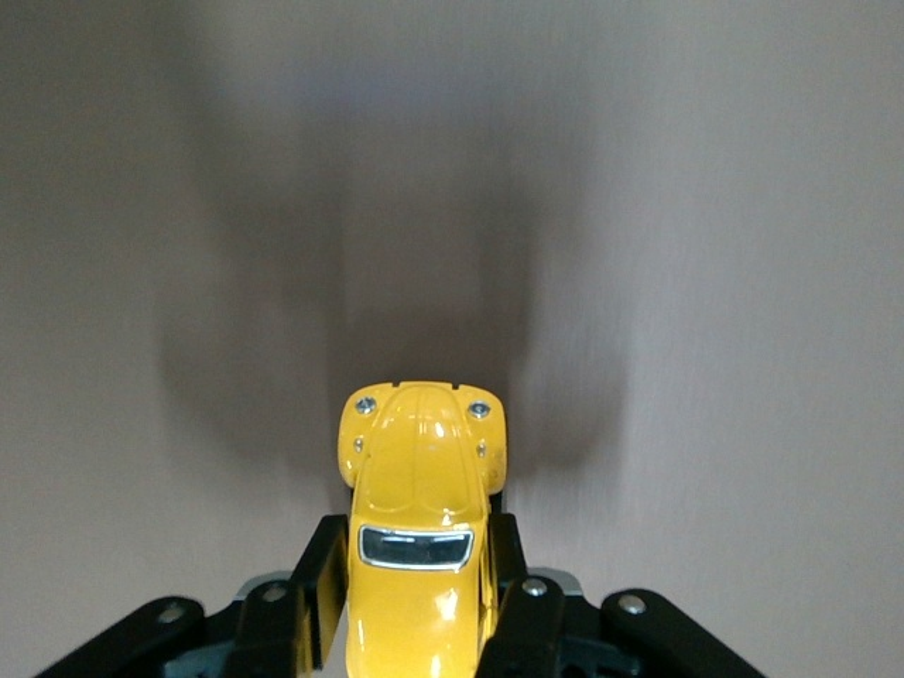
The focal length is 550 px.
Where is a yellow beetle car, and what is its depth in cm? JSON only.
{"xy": [421, 444], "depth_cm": 13.8}
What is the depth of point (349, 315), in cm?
16.4
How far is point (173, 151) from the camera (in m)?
0.16
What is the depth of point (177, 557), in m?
0.18
